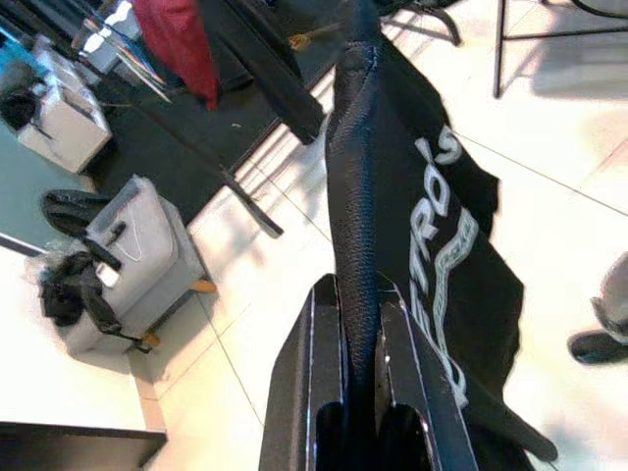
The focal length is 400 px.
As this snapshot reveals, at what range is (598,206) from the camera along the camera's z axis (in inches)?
38.70

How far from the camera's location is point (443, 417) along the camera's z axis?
0.064 m

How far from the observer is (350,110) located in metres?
0.109

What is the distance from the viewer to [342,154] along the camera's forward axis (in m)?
0.099

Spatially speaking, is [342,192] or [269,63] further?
[269,63]

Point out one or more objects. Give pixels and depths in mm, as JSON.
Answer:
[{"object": "folded black cloth", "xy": [358, 196], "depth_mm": 91}]

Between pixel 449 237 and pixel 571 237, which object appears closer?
pixel 449 237

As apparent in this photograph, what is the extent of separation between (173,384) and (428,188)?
1.416 meters

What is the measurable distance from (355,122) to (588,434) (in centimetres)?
100.4

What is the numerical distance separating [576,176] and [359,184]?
116.6 cm

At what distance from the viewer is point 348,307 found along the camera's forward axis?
80 mm

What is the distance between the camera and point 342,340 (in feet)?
0.247

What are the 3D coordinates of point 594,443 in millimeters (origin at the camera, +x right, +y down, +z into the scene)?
(563, 428, 810)

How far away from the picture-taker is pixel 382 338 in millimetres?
75

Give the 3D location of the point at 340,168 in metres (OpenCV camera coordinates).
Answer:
(0.005, -0.016, 0.098)

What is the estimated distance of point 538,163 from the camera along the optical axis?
110.3 cm

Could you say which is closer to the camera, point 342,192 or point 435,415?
point 435,415

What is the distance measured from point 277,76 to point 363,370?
130.5 centimetres
